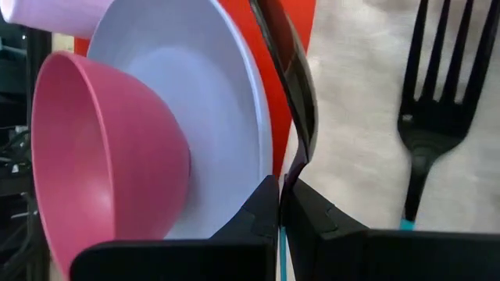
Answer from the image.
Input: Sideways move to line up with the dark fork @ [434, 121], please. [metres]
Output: right: 0.067 metres
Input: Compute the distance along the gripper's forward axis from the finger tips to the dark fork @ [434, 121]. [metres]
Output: 0.008 metres
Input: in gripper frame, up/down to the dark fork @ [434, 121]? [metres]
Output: up: 0.026 metres
